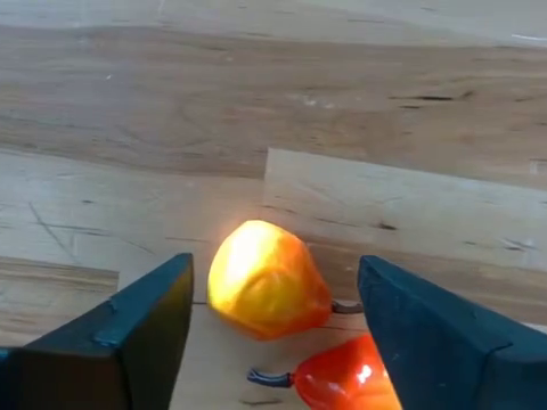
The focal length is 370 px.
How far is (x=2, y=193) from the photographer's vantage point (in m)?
0.101

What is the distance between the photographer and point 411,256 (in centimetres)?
12.0

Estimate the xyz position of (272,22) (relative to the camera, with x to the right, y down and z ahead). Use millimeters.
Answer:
(0, -54, 109)

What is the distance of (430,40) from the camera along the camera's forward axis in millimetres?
116

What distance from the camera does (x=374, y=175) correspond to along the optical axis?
116 mm

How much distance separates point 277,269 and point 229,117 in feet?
0.161

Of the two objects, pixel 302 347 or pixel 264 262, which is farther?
pixel 302 347

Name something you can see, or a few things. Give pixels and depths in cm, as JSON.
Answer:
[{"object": "yellow-orange fruit", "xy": [267, 279], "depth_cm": 8.5}, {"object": "stem", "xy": [269, 378], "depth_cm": 11.5}]

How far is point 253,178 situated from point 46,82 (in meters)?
0.066

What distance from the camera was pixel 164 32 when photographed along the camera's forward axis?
0.343 ft

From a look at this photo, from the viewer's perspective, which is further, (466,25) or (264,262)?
(466,25)

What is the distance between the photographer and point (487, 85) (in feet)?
0.392

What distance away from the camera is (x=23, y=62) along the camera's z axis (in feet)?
0.326

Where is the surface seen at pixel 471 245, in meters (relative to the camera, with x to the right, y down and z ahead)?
(0.062, 0.013, 0.122)

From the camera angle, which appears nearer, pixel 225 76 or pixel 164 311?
pixel 164 311

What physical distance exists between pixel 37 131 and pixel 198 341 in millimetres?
79

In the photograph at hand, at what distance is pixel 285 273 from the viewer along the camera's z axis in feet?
0.283

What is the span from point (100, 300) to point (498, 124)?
0.134 m
